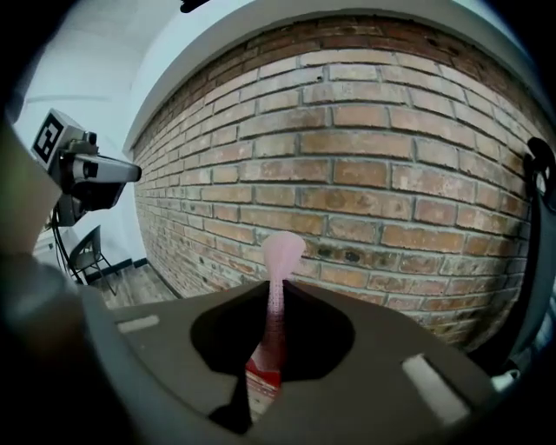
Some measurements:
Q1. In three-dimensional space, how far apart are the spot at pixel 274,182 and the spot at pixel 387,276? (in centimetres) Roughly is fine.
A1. Around 35 cm

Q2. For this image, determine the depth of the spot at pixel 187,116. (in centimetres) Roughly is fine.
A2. Around 40 cm

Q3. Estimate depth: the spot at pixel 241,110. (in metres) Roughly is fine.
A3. Around 0.30 m

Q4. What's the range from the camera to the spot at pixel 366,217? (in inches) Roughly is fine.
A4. Around 9 in

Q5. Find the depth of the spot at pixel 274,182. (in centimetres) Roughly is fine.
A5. Around 31 cm

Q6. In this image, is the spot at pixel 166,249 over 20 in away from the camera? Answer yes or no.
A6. Yes

